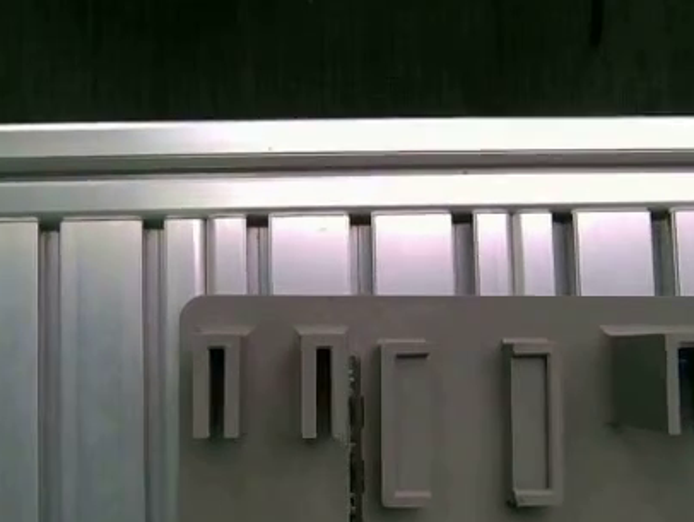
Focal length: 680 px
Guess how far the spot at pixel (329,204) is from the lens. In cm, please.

26.1 cm

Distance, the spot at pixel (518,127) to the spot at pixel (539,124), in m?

0.008 m

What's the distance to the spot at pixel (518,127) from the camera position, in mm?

271 mm

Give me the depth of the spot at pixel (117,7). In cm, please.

108.3 cm

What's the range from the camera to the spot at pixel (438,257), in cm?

26.2 cm

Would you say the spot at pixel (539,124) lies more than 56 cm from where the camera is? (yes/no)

no

